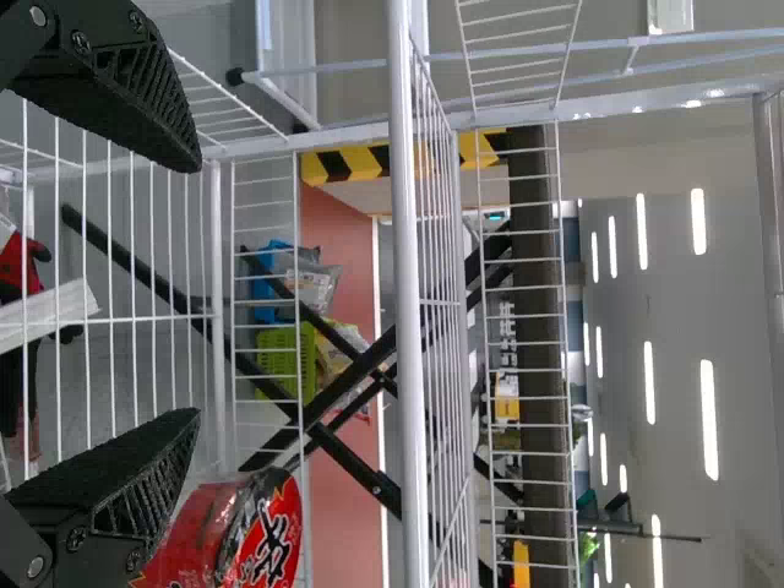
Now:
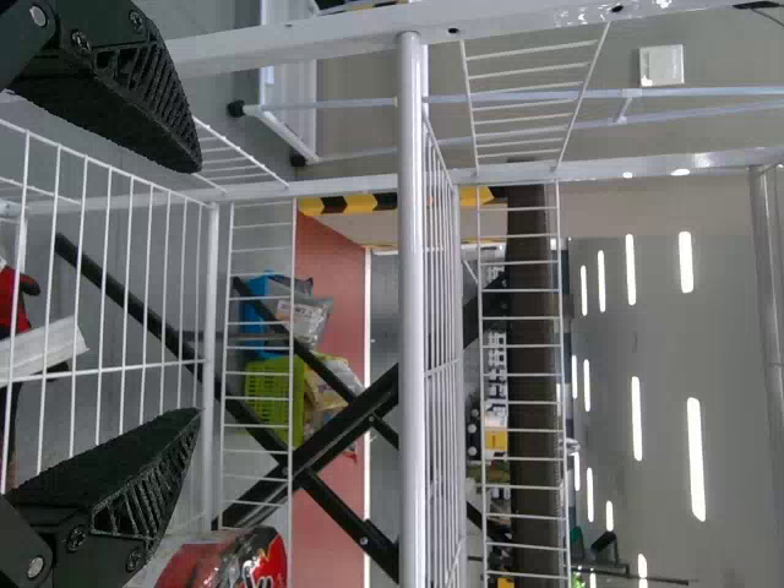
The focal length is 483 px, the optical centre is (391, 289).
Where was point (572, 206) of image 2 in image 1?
[576, 162]
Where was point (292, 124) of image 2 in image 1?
[292, 91]
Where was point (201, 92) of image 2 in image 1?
[199, 60]
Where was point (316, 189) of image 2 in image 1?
[314, 142]
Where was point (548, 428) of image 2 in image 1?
[551, 367]
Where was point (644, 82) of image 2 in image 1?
[653, 31]
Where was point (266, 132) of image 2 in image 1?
[266, 100]
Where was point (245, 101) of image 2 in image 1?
[244, 68]
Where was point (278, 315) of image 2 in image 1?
[287, 284]
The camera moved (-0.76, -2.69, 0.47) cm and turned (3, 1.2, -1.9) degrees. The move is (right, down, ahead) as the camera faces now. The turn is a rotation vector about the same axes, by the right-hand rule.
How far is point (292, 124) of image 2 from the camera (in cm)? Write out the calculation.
Same point in image 1: (292, 91)
Lens distortion: small
Without the rotation = (292, 91) rotated by (-3, -1.2, 1.9) degrees = (290, 116)
Shift in y = 116 - 124 = -8 px, too small to triangulate
Depth ≈ 142.4 cm
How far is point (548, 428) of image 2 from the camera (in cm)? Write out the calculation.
Same point in image 1: (551, 367)
Lens distortion: small
Without the rotation = (551, 367) rotated by (-3, -1.2, 1.9) degrees = (538, 398)
Shift in y = 398 - 428 = -30 px
Pixels from centre = 398 - 289 = 109 px
Depth = (focal length * move down - pixels from centre * move ahead) / shift = (483 * (-2.69) - 109 * 0.47) / (-30) = (-1299.27 - 51.23) / (-30) = -1350.5 / (-30) = 45.0 cm
